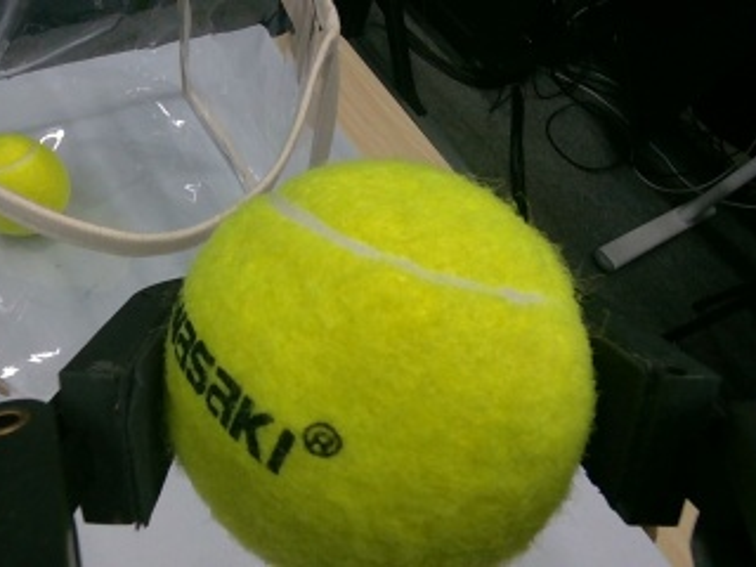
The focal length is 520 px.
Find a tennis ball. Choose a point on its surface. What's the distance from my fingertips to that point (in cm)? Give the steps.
Where the fingertips would meet: at (358, 313), depth ≈ 11.2 cm
Tennis ball: at (374, 365), depth ≈ 5.9 cm
Forward = object depth - fingertip depth = 5.9 - 11.2 = -5.3 cm
Right of the fingertips ≈ -0.2 cm
Down from the fingertips ≈ 0.3 cm
Total distance = √(forward² + right² + down²) = √((-5.3)² + (-0.2)² + 0.3²) = 5.3 cm
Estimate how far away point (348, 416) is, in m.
0.059
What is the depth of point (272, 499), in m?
0.064
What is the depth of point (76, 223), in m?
0.145
